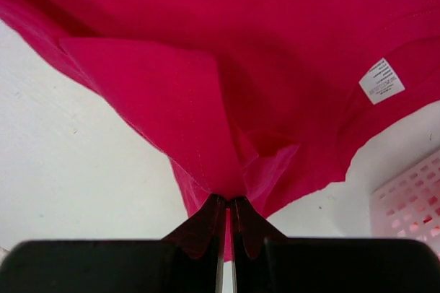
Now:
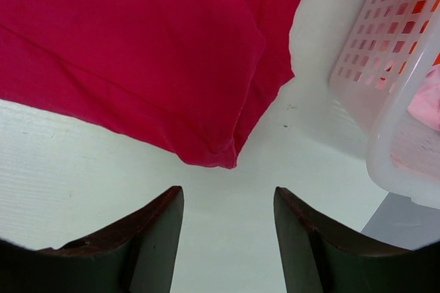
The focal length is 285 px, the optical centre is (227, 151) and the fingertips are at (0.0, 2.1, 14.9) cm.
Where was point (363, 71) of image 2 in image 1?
[395, 213]
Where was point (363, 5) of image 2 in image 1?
[427, 156]
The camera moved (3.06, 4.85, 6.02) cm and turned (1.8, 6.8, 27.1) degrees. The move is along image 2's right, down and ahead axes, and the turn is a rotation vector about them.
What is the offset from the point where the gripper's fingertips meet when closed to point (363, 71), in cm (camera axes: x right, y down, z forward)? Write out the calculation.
Match in image 1: (395, 213)
Lens distortion: small
Without the rotation = (395, 213) rotated by (-1.8, -6.8, -27.1) degrees = (365, 147)
Parallax in y = 147 - 71 = 76 px
Pixels from centre = 147 - 151 = -4 px
Depth = (focal length × move down - pixels from centre × move ahead) / parallax = (285 × 4.85 - (-4) × 6.02) / 76 = (1382.25 - (-24.08)) / 76 = 1406.33 / 76 = 18.5 cm
Right of the camera = (x - centre x) × depth / focal length = (363 - 227) × 18.5 / 285 = 8.8 cm
Down from the camera = (y - centre y) × depth / focal length = (71 - 151) × 18.5 / 285 = -5.2 cm
From the fingertips = (right, down, depth) - fingertips = (8.8, -5.2, 18.5) - (0.0, 2.1, 14.9) = (8.8, -7.3, 3.6) cm
Would closing now pinch that exact spot? no
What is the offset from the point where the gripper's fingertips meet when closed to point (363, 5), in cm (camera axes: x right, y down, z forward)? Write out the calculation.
Match in image 1: (427, 156)
Lens distortion: small
Without the rotation = (427, 156) rotated by (-1.8, -6.8, -27.1) degrees = (365, 86)
Parallax in y = 86 - 5 = 81 px
Pixels from centre = 86 - 151 = -65 px
Depth = (focal length × move down - pixels from centre × move ahead) / parallax = (285 × 4.85 - (-65) × 6.02) / 81 = (1382.25 - (-391.3)) / 81 = 1773.55 / 81 = 21.9 cm
Right of the camera ≈ 10.6 cm
Down from the camera ≈ -11.4 cm
From the fingertips = (right, down, depth) - fingertips = (10.6, -11.4, 21.9) - (0.0, 2.1, 14.9) = (10.6, -13.5, 7.0) cm
Would closing now pinch that exact spot? no
